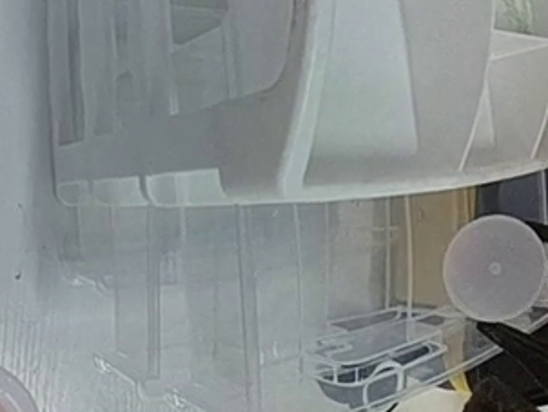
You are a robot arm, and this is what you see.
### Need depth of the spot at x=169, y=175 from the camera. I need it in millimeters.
249 mm.

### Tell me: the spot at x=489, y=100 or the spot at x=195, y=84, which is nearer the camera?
The spot at x=195, y=84.

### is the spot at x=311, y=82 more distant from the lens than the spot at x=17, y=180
Nope.

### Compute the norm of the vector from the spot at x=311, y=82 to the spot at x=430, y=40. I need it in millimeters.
102 mm.

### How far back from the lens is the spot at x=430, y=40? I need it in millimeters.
253 mm.

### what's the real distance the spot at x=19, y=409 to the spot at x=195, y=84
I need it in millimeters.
167 mm.

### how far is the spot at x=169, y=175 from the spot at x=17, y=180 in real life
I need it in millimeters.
156 mm.

